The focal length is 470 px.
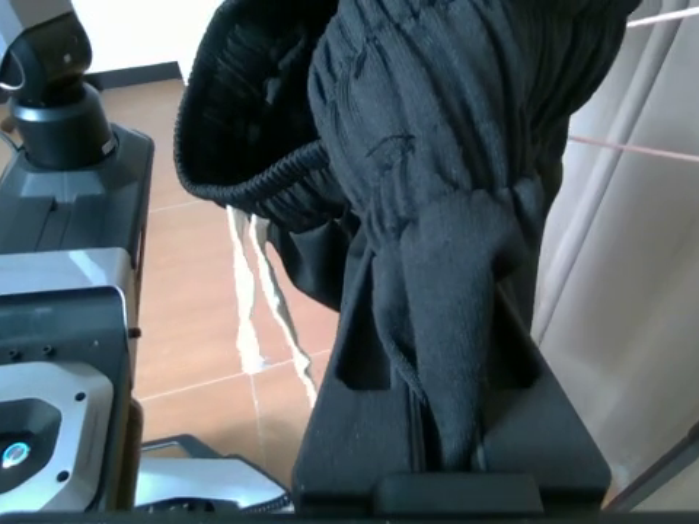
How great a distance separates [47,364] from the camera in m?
0.41

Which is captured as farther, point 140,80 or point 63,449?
point 140,80

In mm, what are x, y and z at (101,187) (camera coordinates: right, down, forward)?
(-276, -84, 540)

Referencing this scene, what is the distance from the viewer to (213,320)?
1545mm

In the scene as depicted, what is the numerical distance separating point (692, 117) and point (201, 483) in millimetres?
1089

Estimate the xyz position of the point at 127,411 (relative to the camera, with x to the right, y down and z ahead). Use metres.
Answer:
(-0.197, 0.134, 0.429)

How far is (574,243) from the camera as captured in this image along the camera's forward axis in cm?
99.0

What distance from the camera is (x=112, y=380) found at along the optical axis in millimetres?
420

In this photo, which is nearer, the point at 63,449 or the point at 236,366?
the point at 63,449

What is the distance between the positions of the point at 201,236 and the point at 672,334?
1.54 m

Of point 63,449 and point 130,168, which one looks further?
point 130,168

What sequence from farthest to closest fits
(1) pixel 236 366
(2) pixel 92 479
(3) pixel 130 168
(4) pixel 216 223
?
(4) pixel 216 223
(1) pixel 236 366
(3) pixel 130 168
(2) pixel 92 479

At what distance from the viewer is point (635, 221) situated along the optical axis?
82.9cm

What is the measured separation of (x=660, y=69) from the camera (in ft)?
2.20

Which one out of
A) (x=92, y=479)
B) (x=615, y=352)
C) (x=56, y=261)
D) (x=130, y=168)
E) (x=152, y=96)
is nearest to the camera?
(x=92, y=479)

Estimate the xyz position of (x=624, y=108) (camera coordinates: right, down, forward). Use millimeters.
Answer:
(465, -261, 752)

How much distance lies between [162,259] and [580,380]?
1.42m

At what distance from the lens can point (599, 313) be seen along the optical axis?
3.321 feet

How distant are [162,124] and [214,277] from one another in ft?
3.59

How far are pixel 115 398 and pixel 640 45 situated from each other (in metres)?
0.84

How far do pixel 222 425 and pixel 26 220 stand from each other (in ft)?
3.08

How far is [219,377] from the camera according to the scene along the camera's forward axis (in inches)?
55.29

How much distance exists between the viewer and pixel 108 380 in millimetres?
413
